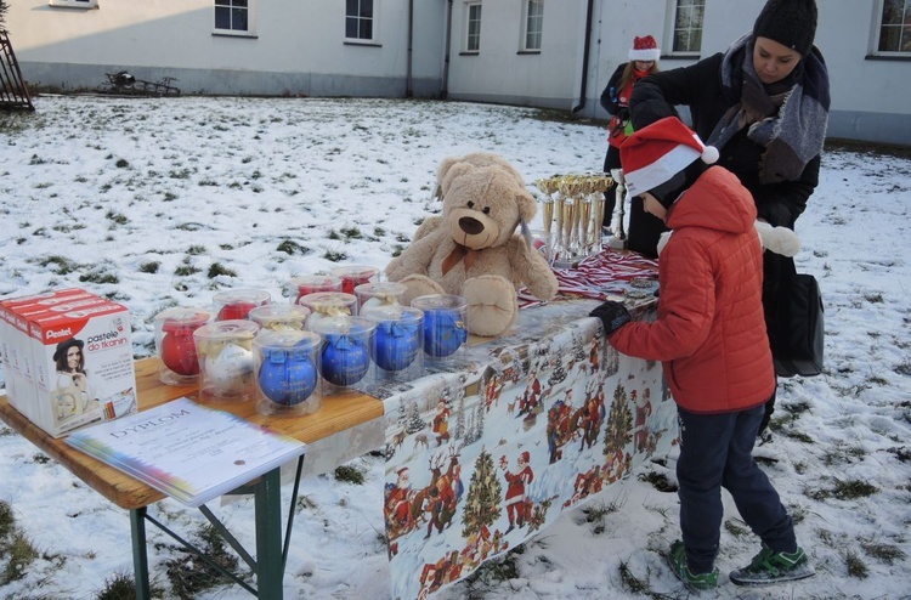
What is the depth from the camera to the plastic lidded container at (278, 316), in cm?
172.2
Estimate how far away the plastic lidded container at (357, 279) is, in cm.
216.2
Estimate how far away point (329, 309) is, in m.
1.850
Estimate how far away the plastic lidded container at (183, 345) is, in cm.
170.5
